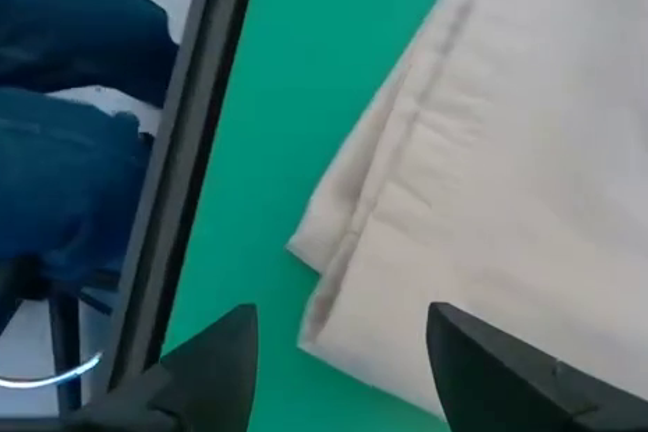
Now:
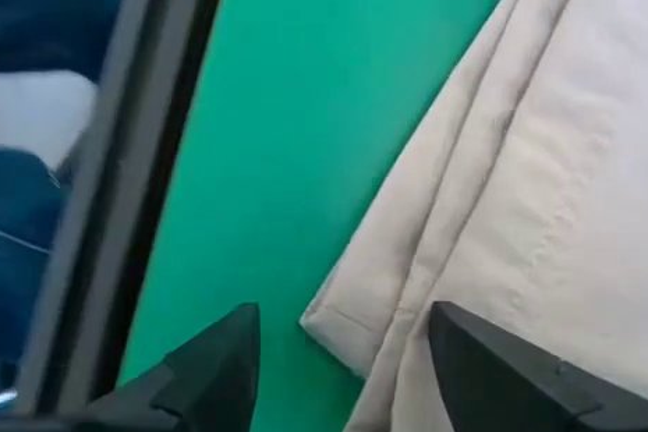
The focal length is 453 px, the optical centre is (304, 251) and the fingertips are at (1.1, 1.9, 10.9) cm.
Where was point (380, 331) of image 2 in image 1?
[333, 245]
